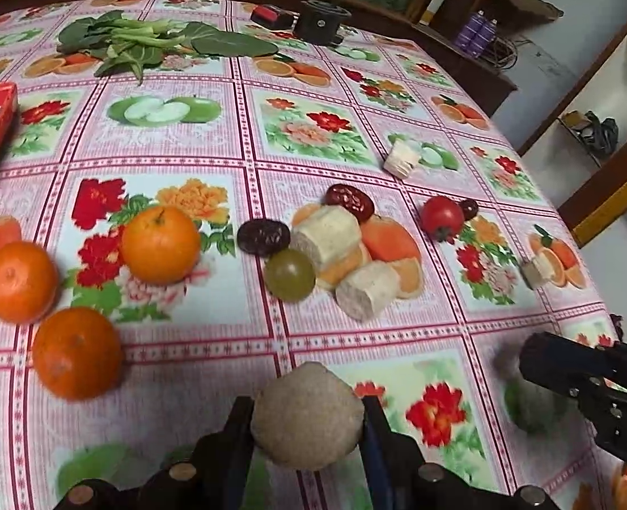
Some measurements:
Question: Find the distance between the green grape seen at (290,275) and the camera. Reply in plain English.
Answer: Looks like 157 millimetres.

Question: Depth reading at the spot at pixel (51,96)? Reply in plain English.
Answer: Its depth is about 209 millimetres.

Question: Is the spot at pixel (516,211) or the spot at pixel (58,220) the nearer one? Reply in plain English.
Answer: Should be the spot at pixel (58,220).

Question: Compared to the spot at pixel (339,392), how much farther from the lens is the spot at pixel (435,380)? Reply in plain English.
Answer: I'd say 72 millimetres.

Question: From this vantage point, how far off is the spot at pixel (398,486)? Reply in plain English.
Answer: 66 millimetres or so.

